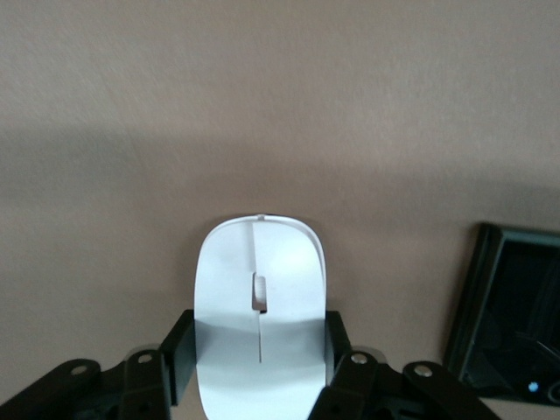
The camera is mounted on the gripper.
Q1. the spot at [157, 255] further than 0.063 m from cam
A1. yes

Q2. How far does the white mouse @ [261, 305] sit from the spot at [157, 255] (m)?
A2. 0.05 m

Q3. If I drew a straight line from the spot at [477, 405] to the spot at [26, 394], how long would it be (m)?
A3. 0.13 m

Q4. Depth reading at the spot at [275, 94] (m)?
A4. 0.14 m

